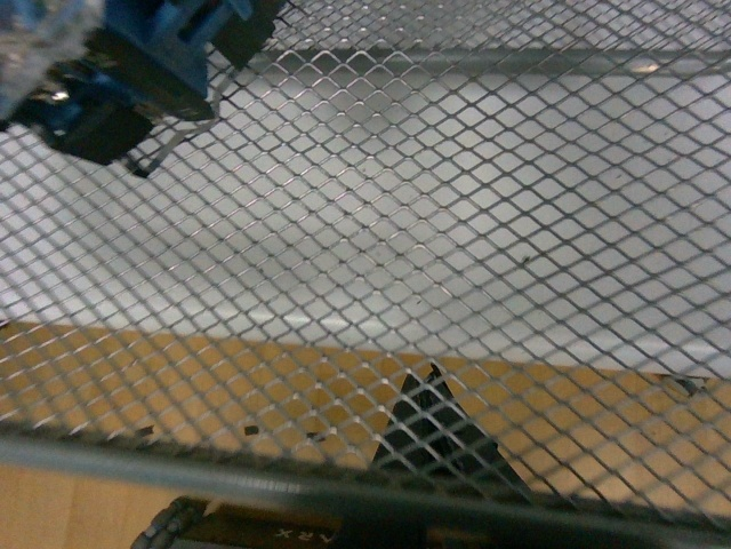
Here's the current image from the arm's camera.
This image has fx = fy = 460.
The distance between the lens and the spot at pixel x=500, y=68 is 18 cm.
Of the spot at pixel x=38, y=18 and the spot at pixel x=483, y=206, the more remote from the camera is the spot at pixel x=483, y=206.
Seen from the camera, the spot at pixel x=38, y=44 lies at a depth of 7 cm.
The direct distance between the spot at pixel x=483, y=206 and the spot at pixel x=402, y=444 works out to 12 cm.
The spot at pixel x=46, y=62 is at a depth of 7 cm.
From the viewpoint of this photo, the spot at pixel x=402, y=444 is 8 cm away.
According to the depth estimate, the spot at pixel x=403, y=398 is 9 cm from the camera.
